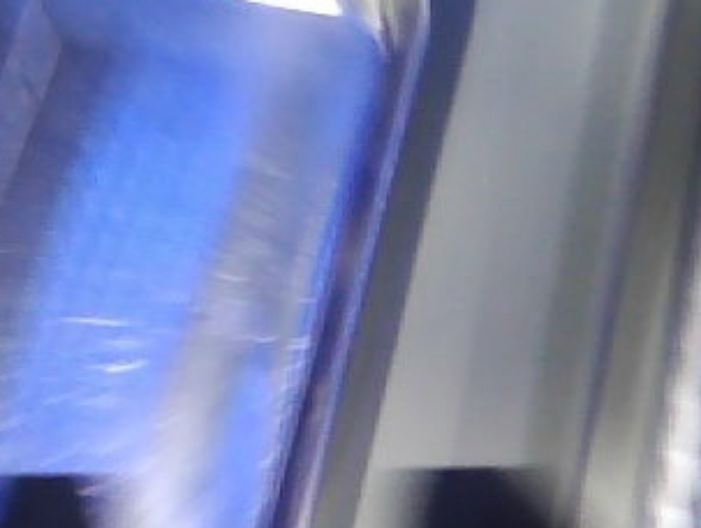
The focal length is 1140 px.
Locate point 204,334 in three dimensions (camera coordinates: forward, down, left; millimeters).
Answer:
(261, 16, 33)

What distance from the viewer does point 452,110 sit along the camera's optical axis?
0.268 m

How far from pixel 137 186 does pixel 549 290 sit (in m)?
0.099

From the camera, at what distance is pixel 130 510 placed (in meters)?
0.261

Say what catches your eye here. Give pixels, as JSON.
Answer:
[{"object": "tray", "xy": [84, 279]}]

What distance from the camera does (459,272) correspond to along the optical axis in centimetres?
26.2

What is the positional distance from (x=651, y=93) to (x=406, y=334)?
0.086 meters

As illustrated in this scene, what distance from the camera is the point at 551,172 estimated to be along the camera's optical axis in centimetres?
26.9

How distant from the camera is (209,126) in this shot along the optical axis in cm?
27.2

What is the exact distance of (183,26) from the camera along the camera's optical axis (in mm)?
276

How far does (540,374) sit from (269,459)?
0.064 meters

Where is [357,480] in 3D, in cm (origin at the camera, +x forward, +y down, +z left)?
(25.5, 4.8, -0.1)

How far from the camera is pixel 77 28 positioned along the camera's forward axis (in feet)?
0.914

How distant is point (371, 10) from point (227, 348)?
87 mm

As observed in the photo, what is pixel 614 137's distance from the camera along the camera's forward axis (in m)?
0.277
